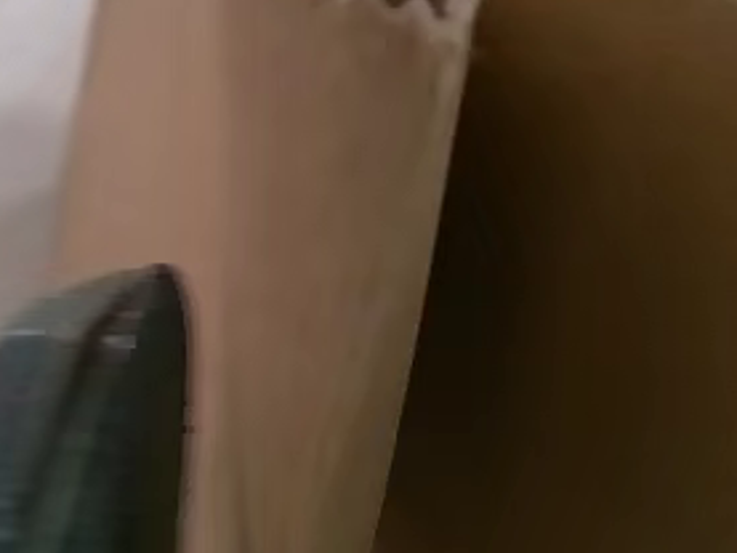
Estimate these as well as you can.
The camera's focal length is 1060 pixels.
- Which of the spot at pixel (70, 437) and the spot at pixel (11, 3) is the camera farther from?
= spot at pixel (11, 3)
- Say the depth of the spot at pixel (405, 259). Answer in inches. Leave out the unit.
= 2.6
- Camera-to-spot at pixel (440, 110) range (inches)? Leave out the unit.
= 2.4
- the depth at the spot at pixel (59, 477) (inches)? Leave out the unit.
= 2.5
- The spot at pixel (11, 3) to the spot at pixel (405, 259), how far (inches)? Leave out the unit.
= 13.0
